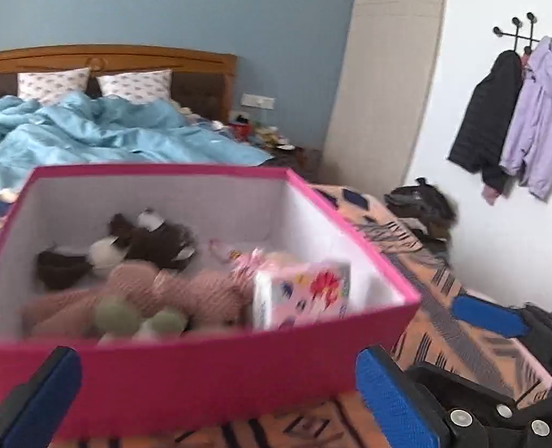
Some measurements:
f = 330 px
Hey, which is nearer the camera, the dark plush animal at (153,240) or the pink floral tissue pack at (301,291)? Reply in plain English.
Answer:
Of the dark plush animal at (153,240) and the pink floral tissue pack at (301,291), the lower depth value goes to the pink floral tissue pack.
Hey, which is nearer the camera, the spot at (278,62) or the pink knitted plush at (158,288)? Reply in plain English.
Answer:
Of the spot at (278,62) and the pink knitted plush at (158,288), the lower depth value goes to the pink knitted plush at (158,288).
Hey, which is nearer the camera, the green plush at (132,315) or the pink box at (185,374)? Reply in plain English.
Answer:
Of the green plush at (132,315) and the pink box at (185,374), the lower depth value goes to the pink box.
Hey, which is nearer the camera, the blue duvet at (89,139) or the spot at (371,144)? Reply in plain English.
Answer:
Of the blue duvet at (89,139) and the spot at (371,144), the lower depth value goes to the blue duvet at (89,139).
Hey, which is nearer the camera, the spot at (302,103) or the spot at (111,149)? Reply in plain English.
Answer:
Of the spot at (302,103) and the spot at (111,149), the lower depth value goes to the spot at (111,149).
